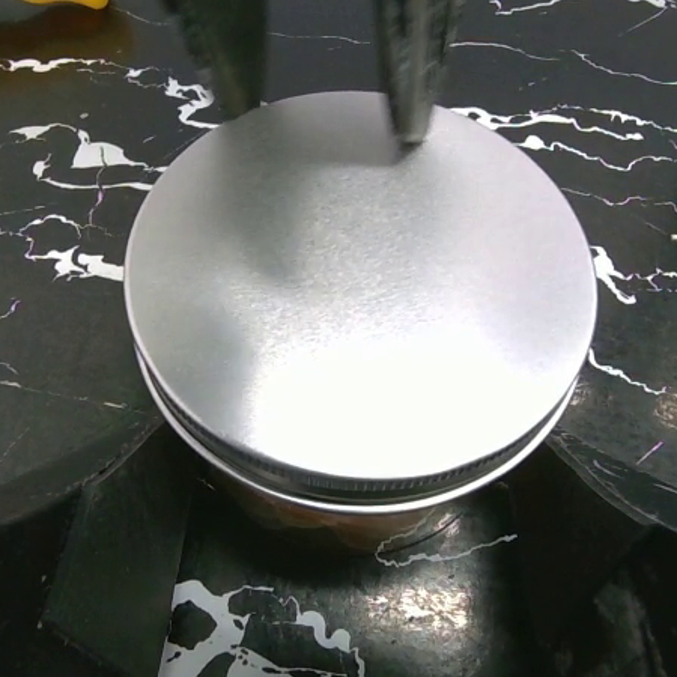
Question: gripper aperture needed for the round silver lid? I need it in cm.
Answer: 7.7

